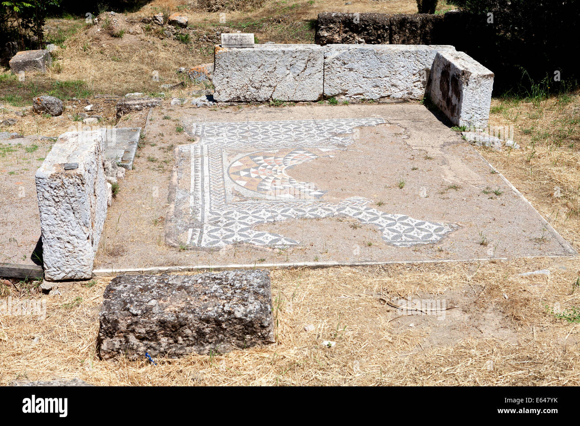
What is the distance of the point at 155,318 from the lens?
3.29 metres

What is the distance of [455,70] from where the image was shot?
7340mm

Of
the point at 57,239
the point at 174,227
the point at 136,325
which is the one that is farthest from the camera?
the point at 174,227

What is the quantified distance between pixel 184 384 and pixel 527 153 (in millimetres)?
5240

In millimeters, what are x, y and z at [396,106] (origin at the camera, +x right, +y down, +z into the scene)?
(1663, -1663, 8391)

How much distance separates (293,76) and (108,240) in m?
4.64

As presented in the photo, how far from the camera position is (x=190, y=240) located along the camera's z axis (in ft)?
15.4

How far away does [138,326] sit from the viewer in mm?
3293

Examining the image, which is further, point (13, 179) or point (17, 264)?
point (13, 179)

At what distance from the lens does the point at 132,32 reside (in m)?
12.8

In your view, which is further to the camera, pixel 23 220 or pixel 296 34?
pixel 296 34

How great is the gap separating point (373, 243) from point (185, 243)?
1619 mm

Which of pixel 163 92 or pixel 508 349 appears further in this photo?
pixel 163 92

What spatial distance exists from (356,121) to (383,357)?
4824mm

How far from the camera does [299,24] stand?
1398cm

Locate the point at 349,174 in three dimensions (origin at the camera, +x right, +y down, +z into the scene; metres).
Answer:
(0.66, -0.43, 6.02)

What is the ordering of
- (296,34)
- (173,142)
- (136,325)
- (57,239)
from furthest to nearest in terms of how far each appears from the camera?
(296,34) → (173,142) → (57,239) → (136,325)

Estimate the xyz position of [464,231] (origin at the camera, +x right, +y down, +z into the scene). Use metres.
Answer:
(1.56, 0.17, 4.83)

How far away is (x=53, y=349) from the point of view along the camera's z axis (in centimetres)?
352

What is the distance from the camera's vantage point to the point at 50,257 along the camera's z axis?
4055 millimetres

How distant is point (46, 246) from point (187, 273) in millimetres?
1058

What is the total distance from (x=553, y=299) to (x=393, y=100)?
206 inches

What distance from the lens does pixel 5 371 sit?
331 cm
